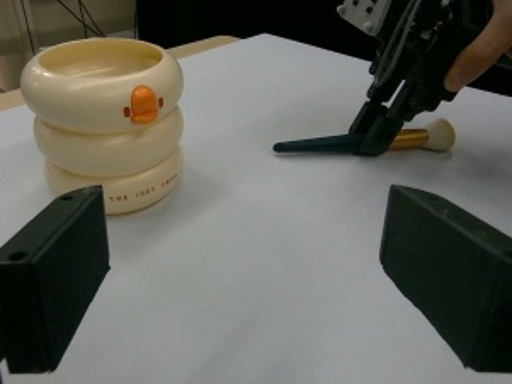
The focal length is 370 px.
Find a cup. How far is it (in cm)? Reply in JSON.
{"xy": [102, 121], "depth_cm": 21.3}
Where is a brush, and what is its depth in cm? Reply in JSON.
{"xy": [334, 145], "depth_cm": 34.0}
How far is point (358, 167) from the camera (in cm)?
33.2
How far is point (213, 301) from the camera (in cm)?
21.1
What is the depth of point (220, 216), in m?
0.269
